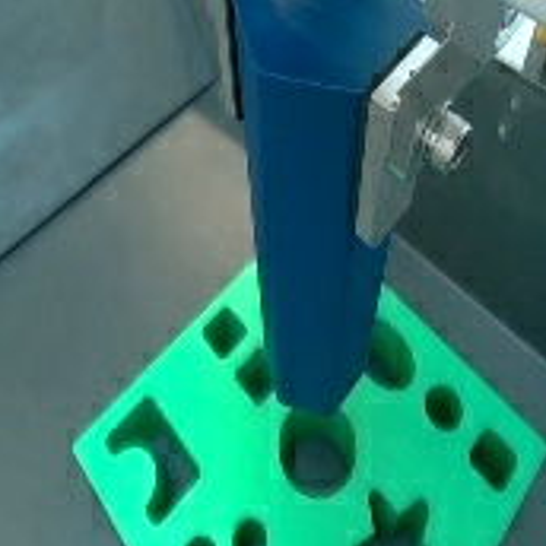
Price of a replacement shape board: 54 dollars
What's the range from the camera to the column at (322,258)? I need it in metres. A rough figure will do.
0.15 m
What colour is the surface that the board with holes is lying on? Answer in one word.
Grey
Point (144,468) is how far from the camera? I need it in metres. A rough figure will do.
0.33 m
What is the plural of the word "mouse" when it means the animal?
The plural of "mouse" is "mice".
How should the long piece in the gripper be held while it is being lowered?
Firmly and upright
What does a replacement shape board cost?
54 dollars
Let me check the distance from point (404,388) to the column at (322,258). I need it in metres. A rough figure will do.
0.23 m
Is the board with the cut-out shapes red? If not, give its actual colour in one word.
Green
